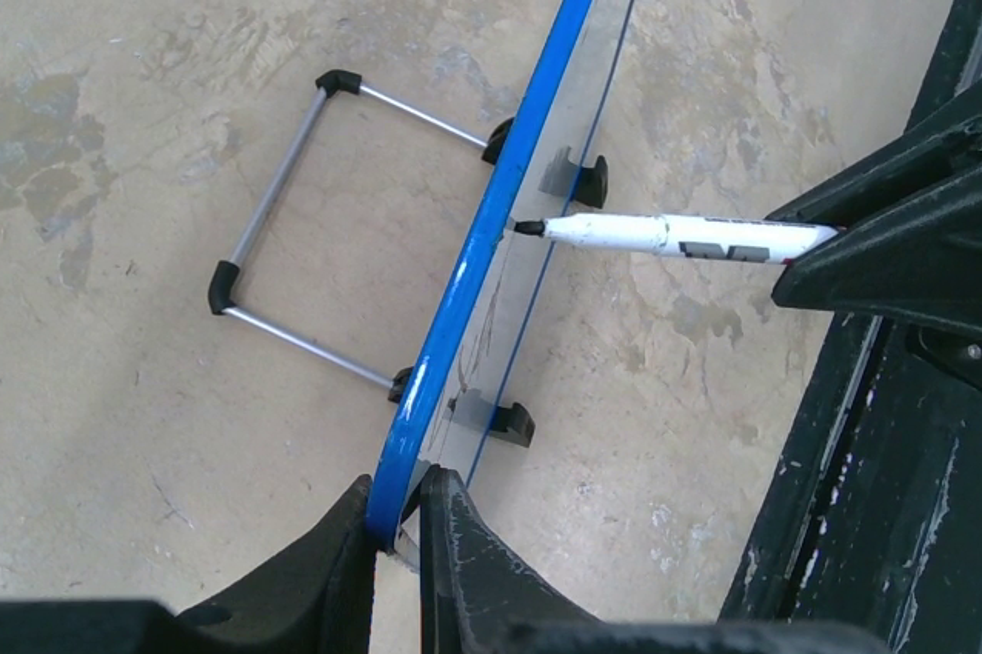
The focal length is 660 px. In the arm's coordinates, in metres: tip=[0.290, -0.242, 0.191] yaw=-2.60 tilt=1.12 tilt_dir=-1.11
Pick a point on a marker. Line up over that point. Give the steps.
Marker: at (767, 242)
Where the gripper would land: (408, 483)
Offset right in the picture ≈ 0.083 m
Offset up in the picture ≈ 0.057 m
Picture right, in the arm's axes = (cos(yaw), sin(yaw)) = (cos(-2.60), sin(-2.60)) = (-0.857, -0.516)
Picture up, in the arm's axes = (-sin(yaw), cos(yaw)) = (0.516, -0.857)
Move = offset right × picture right + offset up × picture up = 0.083 × (-0.857, -0.516) + 0.057 × (0.516, -0.857) = (-0.042, -0.092) m
Target = tip + move = (0.290, -0.242) + (-0.042, -0.092) = (0.248, -0.334) m
Length of the move = √((-0.042)² + (-0.092)²) = 0.101 m
Lined up before moving (within 0.02 m)? 0.101 ≥ 0.02, so no
